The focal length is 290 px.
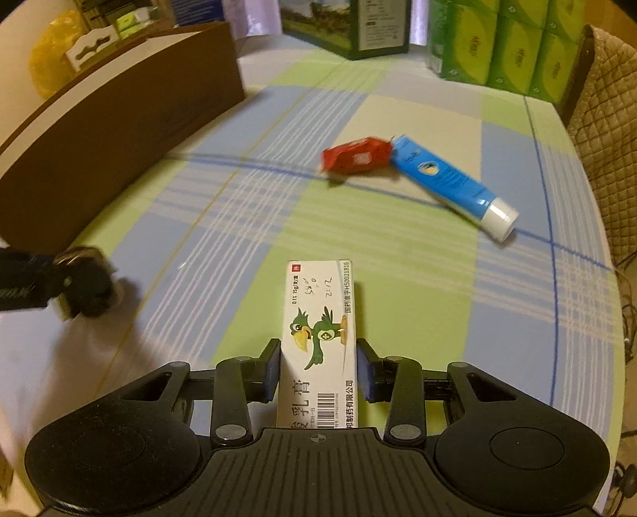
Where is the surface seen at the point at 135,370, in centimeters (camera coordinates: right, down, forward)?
(-12.8, 6.8, 17.5)

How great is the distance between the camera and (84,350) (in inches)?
7.19

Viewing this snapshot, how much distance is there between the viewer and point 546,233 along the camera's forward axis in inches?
8.12

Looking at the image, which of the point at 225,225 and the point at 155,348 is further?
the point at 225,225

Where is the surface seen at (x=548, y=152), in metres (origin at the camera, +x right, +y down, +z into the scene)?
(0.283, -0.151, 0.261)

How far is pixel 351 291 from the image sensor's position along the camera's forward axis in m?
0.14

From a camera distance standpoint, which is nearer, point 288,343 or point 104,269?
point 288,343

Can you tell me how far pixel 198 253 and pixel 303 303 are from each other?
119 millimetres

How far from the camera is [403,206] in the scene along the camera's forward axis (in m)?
0.23

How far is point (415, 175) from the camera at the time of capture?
0.772 feet

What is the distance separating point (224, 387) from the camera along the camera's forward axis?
77 mm

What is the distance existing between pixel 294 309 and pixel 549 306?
0.19 m

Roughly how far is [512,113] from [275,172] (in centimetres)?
33.7

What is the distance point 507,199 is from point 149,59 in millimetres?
372

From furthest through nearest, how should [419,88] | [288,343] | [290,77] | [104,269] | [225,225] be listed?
[290,77] → [419,88] → [225,225] → [104,269] → [288,343]

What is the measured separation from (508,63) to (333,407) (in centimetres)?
50.3

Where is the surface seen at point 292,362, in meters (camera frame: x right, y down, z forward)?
(-0.011, 0.039, 0.129)

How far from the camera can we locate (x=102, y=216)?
0.844ft

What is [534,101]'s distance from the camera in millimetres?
326

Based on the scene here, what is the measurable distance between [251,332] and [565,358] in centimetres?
22.4

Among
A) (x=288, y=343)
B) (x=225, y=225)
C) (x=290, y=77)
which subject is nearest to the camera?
(x=288, y=343)

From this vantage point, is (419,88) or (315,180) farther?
(419,88)

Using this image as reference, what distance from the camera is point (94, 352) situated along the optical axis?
0.18 meters
